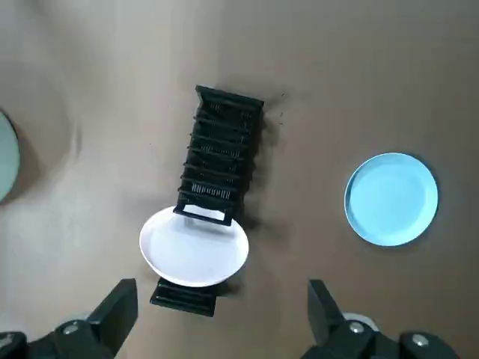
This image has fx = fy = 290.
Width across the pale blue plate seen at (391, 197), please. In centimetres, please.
18.7
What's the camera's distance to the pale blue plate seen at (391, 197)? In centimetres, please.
58.0
